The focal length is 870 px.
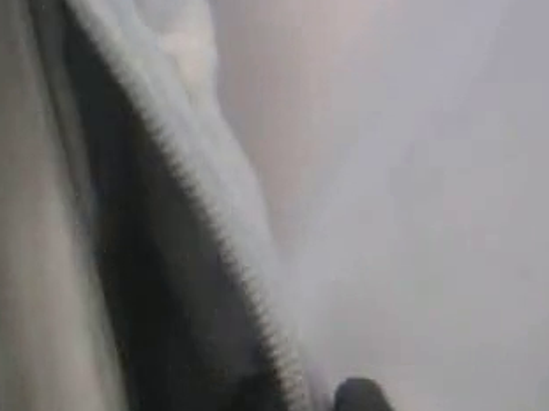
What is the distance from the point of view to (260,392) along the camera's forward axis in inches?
4.25

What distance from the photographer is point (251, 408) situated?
0.342 ft

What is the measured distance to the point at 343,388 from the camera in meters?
0.112

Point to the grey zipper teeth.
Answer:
(242, 270)

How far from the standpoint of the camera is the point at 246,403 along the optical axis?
10.6 cm

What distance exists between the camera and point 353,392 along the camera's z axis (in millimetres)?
110
